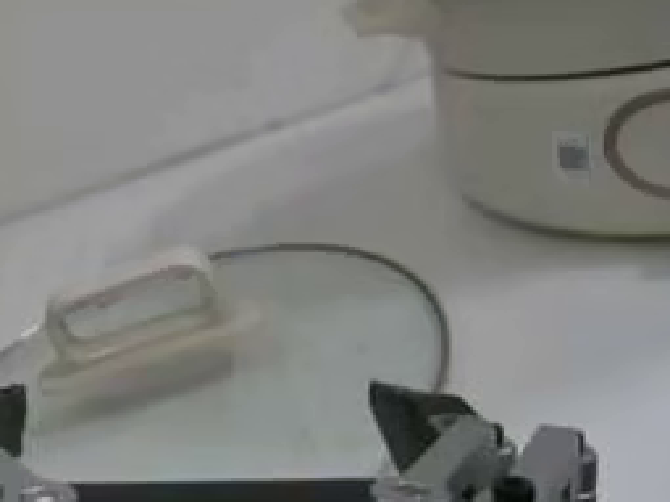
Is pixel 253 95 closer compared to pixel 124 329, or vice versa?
pixel 124 329

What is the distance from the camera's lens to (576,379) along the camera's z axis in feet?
1.212

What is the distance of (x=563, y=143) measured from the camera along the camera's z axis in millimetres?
431

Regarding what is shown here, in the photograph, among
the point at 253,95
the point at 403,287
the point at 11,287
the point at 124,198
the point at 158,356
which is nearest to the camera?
the point at 158,356

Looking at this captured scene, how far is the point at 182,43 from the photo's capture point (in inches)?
29.99

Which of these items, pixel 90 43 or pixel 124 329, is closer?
pixel 124 329

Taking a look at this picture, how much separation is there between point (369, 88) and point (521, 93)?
0.385 metres

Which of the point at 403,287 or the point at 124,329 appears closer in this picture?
the point at 124,329

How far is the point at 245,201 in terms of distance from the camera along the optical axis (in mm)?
652

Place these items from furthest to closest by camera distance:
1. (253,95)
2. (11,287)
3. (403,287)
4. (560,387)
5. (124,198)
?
(253,95)
(124,198)
(11,287)
(403,287)
(560,387)

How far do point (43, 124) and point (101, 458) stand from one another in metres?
0.458

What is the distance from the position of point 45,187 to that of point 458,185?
432mm

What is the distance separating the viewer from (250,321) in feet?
1.382

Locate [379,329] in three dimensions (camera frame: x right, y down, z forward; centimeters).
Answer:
(1.9, 3.8, 43.6)

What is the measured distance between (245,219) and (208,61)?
22.0 cm

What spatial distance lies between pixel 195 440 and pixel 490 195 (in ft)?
0.686

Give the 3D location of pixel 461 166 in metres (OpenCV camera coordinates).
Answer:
(0.068, -0.048, 0.507)

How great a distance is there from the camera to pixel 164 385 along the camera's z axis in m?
0.439

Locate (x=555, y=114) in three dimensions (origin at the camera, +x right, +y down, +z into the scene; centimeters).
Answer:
(10.0, -6.4, 42.7)

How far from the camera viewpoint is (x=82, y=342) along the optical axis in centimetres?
43.1

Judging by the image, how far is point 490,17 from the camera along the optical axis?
42.7 centimetres

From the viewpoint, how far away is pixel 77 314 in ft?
1.430

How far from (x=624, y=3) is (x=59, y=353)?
0.304 meters
